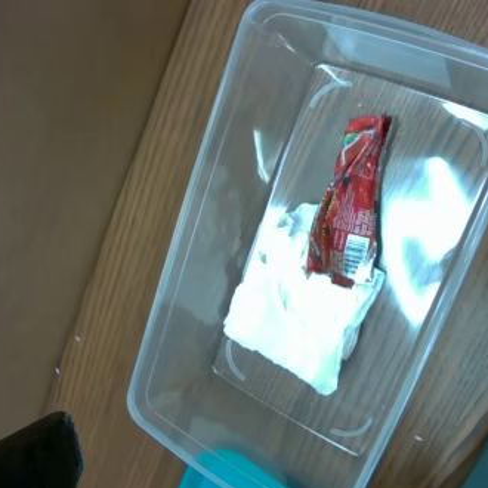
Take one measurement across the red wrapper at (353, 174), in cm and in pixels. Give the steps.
Physical size ≈ 13.0 cm
Endpoints: (337, 283), (363, 115)
Size in pixels = √((363 - 337)² + (283 - 115)²) = 170 px
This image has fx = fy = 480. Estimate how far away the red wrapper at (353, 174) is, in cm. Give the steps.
Depth = focal length · physical size / size in pixels = 480 · 13.0 / 170 = 36.7 cm
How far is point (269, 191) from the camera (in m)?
0.411
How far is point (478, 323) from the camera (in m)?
0.359
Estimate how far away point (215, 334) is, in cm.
43.5
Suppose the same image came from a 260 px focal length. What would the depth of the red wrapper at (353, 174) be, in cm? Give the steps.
Depth = focal length · physical size / size in pixels = 260 · 13.0 / 170 = 19.9 cm
